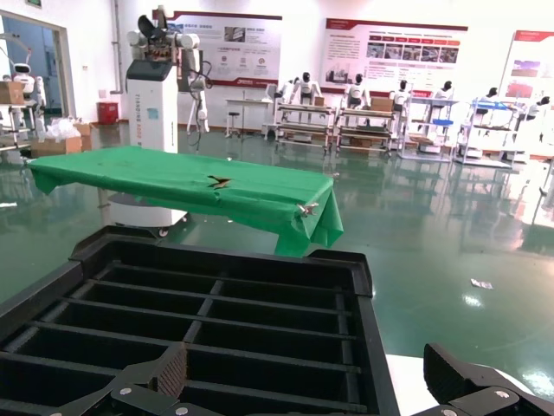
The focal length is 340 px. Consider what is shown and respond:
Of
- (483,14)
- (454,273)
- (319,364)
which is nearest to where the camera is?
(319,364)

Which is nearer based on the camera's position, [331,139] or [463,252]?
[463,252]

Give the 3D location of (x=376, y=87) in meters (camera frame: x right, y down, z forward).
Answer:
(1.810, -2.269, 6.238)

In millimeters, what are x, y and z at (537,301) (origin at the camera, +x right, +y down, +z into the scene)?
(1570, 553, 2038)

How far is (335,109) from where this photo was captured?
5.954 metres

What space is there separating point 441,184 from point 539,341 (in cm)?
315.1

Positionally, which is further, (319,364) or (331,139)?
(331,139)

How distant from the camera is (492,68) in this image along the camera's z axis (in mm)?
5789

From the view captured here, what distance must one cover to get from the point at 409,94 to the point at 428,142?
2.998 feet

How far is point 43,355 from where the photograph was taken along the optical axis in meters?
0.332

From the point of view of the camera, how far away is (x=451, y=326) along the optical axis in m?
1.754

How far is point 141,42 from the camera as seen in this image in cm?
240.8

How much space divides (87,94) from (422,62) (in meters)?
6.188

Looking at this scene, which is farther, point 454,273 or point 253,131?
point 253,131

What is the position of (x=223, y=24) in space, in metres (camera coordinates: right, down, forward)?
(-1.024, -3.441, 6.257)

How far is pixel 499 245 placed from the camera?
280.9 cm

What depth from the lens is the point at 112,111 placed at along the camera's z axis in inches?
264.34

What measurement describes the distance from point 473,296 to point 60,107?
22.766 ft

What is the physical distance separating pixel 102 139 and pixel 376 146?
186.08 inches

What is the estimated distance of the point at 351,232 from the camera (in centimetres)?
284.0

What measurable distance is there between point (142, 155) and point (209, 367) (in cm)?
104.6

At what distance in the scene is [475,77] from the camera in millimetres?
5875

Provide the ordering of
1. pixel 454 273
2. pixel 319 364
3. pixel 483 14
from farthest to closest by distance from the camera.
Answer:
1. pixel 483 14
2. pixel 454 273
3. pixel 319 364
